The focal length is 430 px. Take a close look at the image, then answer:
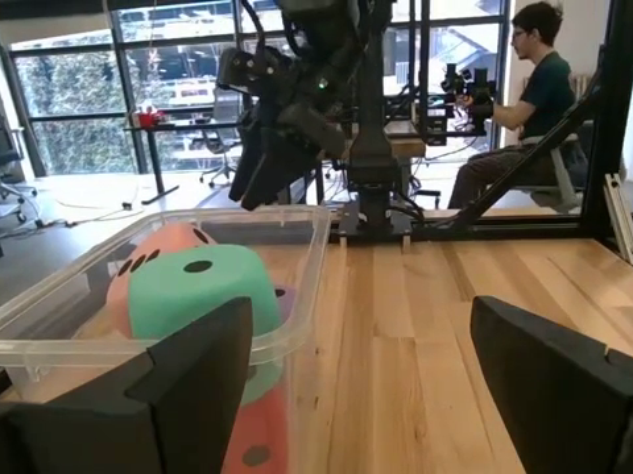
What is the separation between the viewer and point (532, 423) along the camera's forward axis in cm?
8.0

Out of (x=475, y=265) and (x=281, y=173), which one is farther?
(x=475, y=265)

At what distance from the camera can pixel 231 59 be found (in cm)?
36.8

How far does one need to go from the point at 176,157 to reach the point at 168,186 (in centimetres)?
30.9

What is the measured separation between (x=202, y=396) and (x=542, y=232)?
2.460 ft

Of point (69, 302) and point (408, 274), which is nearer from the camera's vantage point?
point (69, 302)

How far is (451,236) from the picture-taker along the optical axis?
0.725 meters

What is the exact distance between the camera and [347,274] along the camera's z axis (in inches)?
24.77

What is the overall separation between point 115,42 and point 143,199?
5.122 ft

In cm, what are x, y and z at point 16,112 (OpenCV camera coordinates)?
(-311.1, -129.3, 448.1)

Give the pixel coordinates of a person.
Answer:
(534, 98)

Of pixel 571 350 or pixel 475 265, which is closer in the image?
pixel 571 350

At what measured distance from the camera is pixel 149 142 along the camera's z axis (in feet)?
14.158

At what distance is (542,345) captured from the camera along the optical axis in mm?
76

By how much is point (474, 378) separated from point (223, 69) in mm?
360

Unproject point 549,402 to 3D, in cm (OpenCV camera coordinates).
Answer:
(4.2, 3.0, 7.5)

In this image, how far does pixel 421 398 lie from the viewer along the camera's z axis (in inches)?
14.61

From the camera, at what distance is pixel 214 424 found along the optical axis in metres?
0.080
